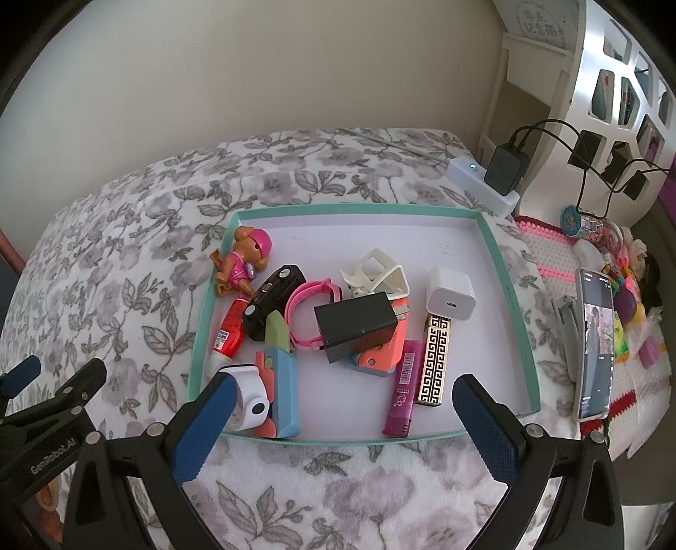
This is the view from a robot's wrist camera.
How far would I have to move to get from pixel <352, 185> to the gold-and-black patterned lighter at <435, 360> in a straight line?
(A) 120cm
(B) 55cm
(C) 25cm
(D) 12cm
(C)
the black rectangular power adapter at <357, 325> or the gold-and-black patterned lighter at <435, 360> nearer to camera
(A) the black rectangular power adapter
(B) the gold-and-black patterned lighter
(A)
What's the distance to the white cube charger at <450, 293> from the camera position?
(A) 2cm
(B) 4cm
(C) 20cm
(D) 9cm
(C)
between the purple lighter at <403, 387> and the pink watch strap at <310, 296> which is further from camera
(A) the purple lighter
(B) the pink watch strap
(B)
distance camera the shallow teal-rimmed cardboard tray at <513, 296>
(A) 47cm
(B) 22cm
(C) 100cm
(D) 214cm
(B)
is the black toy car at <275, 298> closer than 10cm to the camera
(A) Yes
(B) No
(B)
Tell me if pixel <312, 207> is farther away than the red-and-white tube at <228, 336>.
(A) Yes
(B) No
(A)
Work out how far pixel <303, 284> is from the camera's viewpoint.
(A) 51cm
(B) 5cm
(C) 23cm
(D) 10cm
(C)
